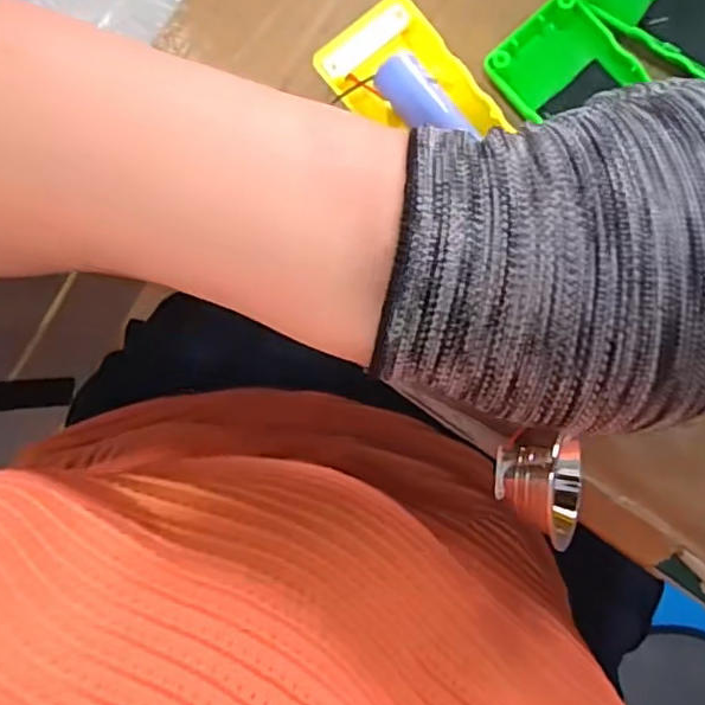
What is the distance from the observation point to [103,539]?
20.2cm

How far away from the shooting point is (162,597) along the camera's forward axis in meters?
0.195

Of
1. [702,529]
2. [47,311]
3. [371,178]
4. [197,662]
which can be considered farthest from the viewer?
[47,311]

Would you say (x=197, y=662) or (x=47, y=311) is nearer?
(x=197, y=662)

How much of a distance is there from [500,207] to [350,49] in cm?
13.0

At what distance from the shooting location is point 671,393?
0.465 ft

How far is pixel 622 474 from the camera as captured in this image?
0.259 m

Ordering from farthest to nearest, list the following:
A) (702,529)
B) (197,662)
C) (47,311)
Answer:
(47,311) → (702,529) → (197,662)

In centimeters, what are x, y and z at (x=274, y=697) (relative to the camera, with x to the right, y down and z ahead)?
(-1.6, 8.3, 18.4)

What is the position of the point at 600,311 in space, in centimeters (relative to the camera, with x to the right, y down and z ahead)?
(5.4, -0.9, 14.0)

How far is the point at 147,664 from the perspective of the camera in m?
0.182

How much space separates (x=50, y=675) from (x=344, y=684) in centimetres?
6.9

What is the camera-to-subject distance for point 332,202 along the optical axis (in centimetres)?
16.1

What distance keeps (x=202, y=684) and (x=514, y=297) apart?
0.388ft

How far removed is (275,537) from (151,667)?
4.7 centimetres

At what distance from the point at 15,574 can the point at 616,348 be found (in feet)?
0.481

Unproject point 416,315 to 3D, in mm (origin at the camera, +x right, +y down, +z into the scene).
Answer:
(16, -9, 158)

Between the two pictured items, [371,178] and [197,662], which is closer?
[371,178]

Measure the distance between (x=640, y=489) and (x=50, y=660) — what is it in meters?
0.196

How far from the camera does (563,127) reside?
0.160 metres

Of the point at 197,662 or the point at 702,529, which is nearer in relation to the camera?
the point at 197,662

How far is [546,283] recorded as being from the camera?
0.478ft

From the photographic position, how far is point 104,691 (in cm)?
17.5
